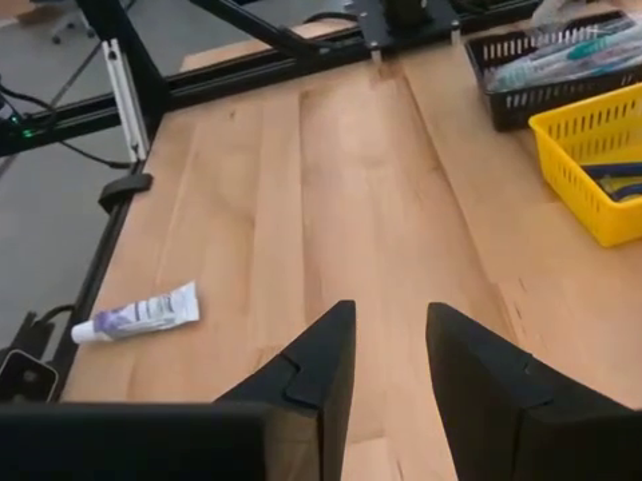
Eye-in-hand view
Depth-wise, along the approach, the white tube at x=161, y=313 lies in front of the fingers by 8.1 in.
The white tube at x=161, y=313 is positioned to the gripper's left.
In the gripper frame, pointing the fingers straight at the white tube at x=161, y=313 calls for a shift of 6.6 in left and 4.5 in down.
